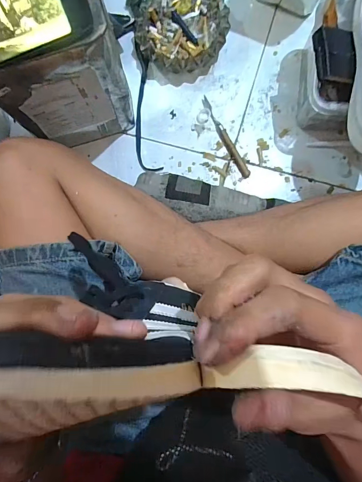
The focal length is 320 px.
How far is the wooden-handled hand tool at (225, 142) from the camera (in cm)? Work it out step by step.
Edge pixels: (202, 100), (248, 177)
True size across the view ≈ 15.0 cm
Size in pixels = √((248 − 202)² + (177 − 100)²) = 90 px
Depth = focal length × true size ÷ size in pixels = 320 × 15.0 ÷ 90 = 53.3 cm
